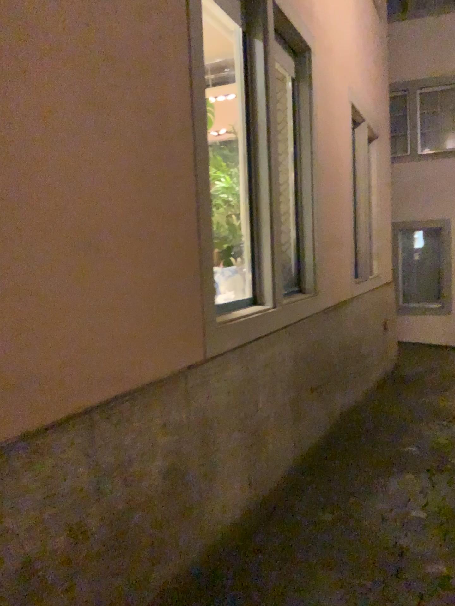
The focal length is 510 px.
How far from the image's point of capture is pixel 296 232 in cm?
411

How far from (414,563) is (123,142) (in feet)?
7.61

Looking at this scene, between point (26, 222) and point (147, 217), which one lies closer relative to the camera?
point (26, 222)

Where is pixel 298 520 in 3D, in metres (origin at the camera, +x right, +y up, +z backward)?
(0.41, -1.27, -2.85)

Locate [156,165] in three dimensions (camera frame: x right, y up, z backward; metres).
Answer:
(-0.29, 0.54, -2.09)

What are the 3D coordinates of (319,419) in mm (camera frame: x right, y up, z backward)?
(781, -1026, -4234)

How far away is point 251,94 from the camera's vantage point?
330 cm

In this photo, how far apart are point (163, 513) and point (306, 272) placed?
102 inches

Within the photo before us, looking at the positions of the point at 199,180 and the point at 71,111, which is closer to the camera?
the point at 71,111

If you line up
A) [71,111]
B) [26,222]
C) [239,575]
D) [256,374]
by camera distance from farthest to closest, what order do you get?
[256,374] → [239,575] → [71,111] → [26,222]

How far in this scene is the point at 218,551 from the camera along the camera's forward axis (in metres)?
2.45

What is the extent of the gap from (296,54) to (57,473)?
3.65 meters

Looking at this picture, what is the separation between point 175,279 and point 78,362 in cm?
71

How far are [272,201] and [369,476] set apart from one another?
204 centimetres

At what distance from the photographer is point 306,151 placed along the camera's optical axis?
425 centimetres

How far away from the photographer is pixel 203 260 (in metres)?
2.47

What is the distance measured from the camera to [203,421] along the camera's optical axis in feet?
7.82

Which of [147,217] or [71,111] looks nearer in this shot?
[71,111]

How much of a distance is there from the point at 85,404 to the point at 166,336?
0.56m

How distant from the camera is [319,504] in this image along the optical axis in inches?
121

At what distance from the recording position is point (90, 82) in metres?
1.70

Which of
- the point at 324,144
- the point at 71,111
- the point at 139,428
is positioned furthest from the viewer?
the point at 324,144

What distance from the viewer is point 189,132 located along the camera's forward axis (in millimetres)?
2350
